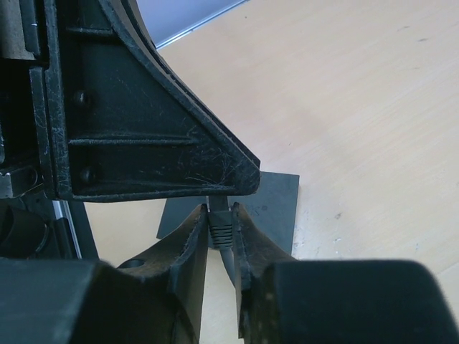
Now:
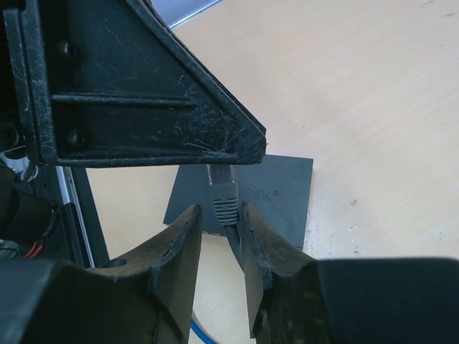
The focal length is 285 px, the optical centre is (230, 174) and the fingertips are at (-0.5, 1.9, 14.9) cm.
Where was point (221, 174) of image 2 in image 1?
[219, 203]
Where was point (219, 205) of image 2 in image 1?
[216, 230]
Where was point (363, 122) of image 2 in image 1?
[346, 138]
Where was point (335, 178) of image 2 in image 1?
[320, 192]
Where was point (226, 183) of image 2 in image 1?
[223, 211]
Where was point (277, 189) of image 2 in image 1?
[265, 204]
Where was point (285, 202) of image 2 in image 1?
[273, 216]
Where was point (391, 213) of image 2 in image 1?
[373, 225]
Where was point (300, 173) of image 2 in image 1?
[287, 189]
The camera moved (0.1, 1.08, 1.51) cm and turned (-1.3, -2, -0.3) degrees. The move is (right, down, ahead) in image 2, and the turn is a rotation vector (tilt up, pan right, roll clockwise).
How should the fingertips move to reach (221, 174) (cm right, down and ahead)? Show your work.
Same point in image 1: (219, 203)
Lens distortion: small
Corrected for the turn = (219, 203) rotated by (1.3, 2, 0.3) degrees = (229, 196)
Parallax in y = 196 - 174 = 22 px
Pixels from centre = 196 - 174 = 22 px
Depth = (focal length × move down - pixels from centre × move ahead) / parallax = (285 × 1.08 - 22 × 1.51) / 22 = (307.8 - 33.22) / 22 = 274.58 / 22 = 12.5 cm
Right of the camera = (x - centre x) × depth / focal length = (221 - 230) × 12.5 / 285 = -0.4 cm
Down from the camera = (y - centre y) × depth / focal length = (174 - 174) × 12.5 / 285 = 0.0 cm
From the fingertips = (right, down, depth) - fingertips = (-0.4, 0.0, 12.5) - (-0.5, 1.9, 14.9) = (0.1, -1.9, -2.4) cm
Is that point where the fingertips would close? no
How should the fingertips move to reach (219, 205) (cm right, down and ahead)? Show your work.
Same point in image 1: (216, 230)
Lens distortion: small
Corrected for the turn = (216, 230) rotated by (1.3, 2, 0.3) degrees = (226, 223)
Parallax in y = 223 - 205 = 18 px
Pixels from centre = 223 - 174 = 49 px
Depth = (focal length × move down - pixels from centre × move ahead) / parallax = (285 × 1.08 - 49 × 1.51) / 18 = (307.8 - 73.99) / 18 = 233.81 / 18 = 13.0 cm
Right of the camera = (x - centre x) × depth / focal length = (219 - 230) × 13.0 / 285 = -0.5 cm
Down from the camera = (y - centre y) × depth / focal length = (205 - 174) × 13.0 / 285 = 1.4 cm
From the fingertips = (right, down, depth) - fingertips = (-0.5, 1.4, 13.0) - (-0.5, 1.9, 14.9) = (0.0, -0.5, -1.9) cm
Is that point where the fingertips would close? maybe
